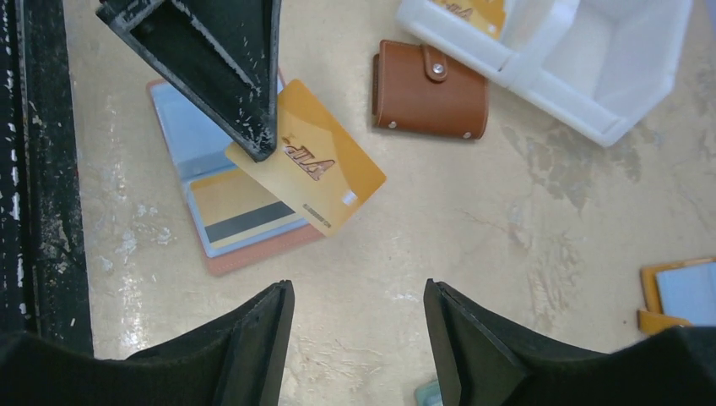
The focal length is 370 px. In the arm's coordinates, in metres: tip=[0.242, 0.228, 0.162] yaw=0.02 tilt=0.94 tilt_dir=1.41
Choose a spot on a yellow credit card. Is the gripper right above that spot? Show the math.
Yellow credit card: at (319, 172)
Going straight down, the gripper lands at: (312, 287)
Gap right in the picture: about -0.009 m
Gap up in the picture: about 0.065 m
Picture right, in the arm's axes = (cos(yaw), sin(yaw)) = (cos(0.02), sin(0.02)) = (1.000, 0.020)
Picture up, in the arm's axes = (-sin(yaw), cos(yaw)) = (-0.020, 1.000)
Move = gap right * picture right + gap up * picture up = -0.009 * (1.000, 0.020) + 0.065 * (-0.020, 1.000) = (-0.010, 0.065) m
Target = tip + move = (0.242, 0.228) + (-0.010, 0.065) = (0.232, 0.293) m
Distance to move = sqrt((-0.010)^2 + 0.065^2) = 0.066 m
Lined up (within 0.02 m)? 0.066 >= 0.02, so no
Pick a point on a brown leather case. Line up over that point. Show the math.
Brown leather case: at (428, 90)
Going straight down, the gripper lands at: (312, 287)
Gap right in the picture: about 0.096 m
Gap up in the picture: about 0.168 m
Picture right, in the arm's axes = (cos(yaw), sin(yaw)) = (cos(0.02), sin(0.02)) = (1.000, 0.020)
Picture up, in the arm's axes = (-sin(yaw), cos(yaw)) = (-0.020, 1.000)
Move = gap right * picture right + gap up * picture up = 0.096 * (1.000, 0.020) + 0.168 * (-0.020, 1.000) = (0.093, 0.170) m
Target = tip + move = (0.242, 0.228) + (0.093, 0.170) = (0.335, 0.398) m
Distance to move = sqrt(0.093^2 + 0.170^2) = 0.194 m
Lined up before moving (within 0.02 m)? 0.194 >= 0.02, so no
